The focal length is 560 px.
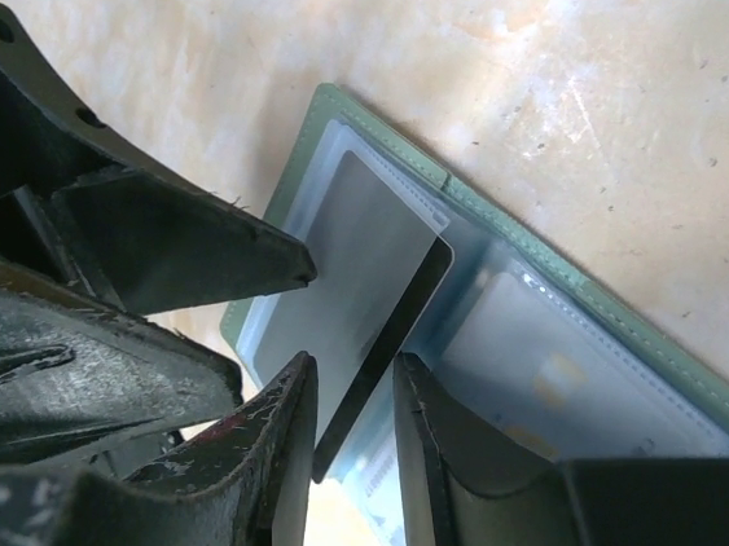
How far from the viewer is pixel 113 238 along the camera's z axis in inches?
6.64

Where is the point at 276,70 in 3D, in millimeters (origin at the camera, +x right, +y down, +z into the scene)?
(-31, -72, 200)

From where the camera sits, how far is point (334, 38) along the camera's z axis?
17.9cm

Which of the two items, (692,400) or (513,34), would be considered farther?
(513,34)

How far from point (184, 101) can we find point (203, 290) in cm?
11.0

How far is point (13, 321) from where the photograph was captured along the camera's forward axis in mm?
110

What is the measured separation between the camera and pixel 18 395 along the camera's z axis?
120mm

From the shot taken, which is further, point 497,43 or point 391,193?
point 391,193

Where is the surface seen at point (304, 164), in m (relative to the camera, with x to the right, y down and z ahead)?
(-0.020, -0.037, 0.191)

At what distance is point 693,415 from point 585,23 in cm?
8.8

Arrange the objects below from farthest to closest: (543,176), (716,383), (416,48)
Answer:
(416,48), (543,176), (716,383)

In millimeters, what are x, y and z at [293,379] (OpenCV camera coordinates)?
(-15, 22, 117)

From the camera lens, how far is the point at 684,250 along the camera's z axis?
0.370 ft

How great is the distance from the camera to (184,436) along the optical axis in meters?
0.256

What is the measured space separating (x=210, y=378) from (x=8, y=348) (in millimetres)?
42

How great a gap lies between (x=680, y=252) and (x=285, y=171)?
0.130 meters

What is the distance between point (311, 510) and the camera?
199 millimetres

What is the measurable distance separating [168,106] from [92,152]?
105 mm

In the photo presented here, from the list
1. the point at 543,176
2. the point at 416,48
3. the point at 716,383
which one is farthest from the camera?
the point at 416,48

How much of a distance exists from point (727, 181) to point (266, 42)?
15.7 centimetres

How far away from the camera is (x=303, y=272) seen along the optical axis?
16.6 centimetres

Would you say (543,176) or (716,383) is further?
(543,176)

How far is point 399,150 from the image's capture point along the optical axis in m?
0.163
